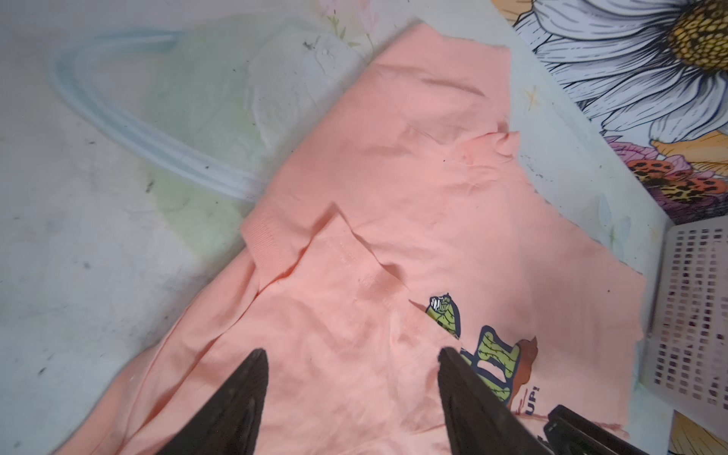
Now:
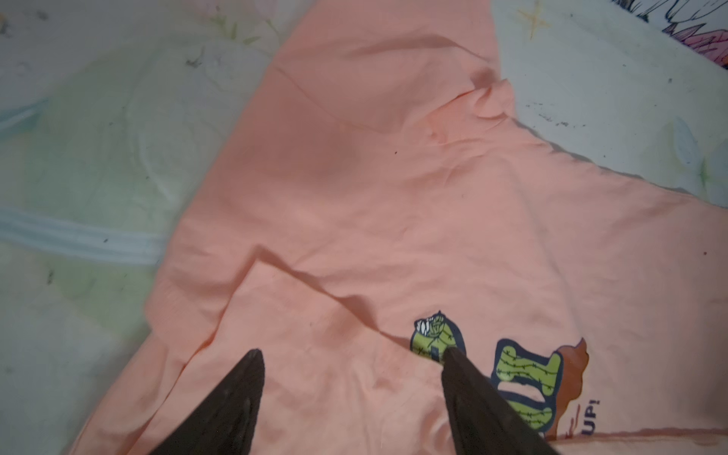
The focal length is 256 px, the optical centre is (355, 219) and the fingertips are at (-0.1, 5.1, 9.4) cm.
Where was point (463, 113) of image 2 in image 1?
[488, 146]
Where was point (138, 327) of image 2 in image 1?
[217, 252]
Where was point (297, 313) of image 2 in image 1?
[352, 267]
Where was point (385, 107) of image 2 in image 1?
[440, 125]
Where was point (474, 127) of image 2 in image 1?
[494, 158]
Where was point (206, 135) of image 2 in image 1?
[309, 104]
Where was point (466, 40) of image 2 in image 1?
[493, 97]
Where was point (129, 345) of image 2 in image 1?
[206, 267]
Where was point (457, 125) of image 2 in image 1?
[482, 154]
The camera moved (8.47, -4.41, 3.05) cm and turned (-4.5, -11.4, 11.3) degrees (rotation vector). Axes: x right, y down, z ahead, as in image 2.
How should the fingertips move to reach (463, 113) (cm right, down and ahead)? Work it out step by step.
Match in image 1: (488, 146)
Lens distortion: small
Without the rotation = (488, 146) rotated by (4.5, 11.4, -11.3) degrees = (544, 77)
Parallax in x = 544 - 463 = 81 px
Pixels from centre = 544 - 355 = 189 px
Depth = (focal length * move right - pixels from centre * move ahead) / parallax = (256 * 8.47 - 189 * 3.05) / 81 = (2168.32 - 576.45) / 81 = 1591.87 / 81 = 19.7 cm
Right of the camera: about 8.3 cm
Down from the camera: about -7.6 cm
Offset = (right, down, depth) - fingertips = (8.3, -7.6, 19.7) - (-0.1, 5.1, 9.4) = (8.4, -12.7, 10.3) cm
Between the fingers? no
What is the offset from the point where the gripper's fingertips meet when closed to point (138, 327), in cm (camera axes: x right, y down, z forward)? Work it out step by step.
Match in image 1: (217, 252)
Lens distortion: small
Without the rotation = (217, 252) rotated by (4.5, 11.4, -11.3) degrees = (284, 249)
Parallax in x = 284 - 138 = 146 px
Pixels from centre = 284 - 355 = -71 px
Depth = (focal length * move right - pixels from centre * move ahead) / parallax = (256 * 8.47 - (-71) * 3.05) / 146 = (2168.32 - (-216.55)) / 146 = 2384.87 / 146 = 16.3 cm
Right of the camera: about -13.8 cm
Down from the camera: about 6.5 cm
Offset = (right, down, depth) - fingertips = (-13.8, 6.5, 16.3) - (-0.1, 5.1, 9.4) = (-13.7, 1.4, 6.9) cm
Between the fingers? no
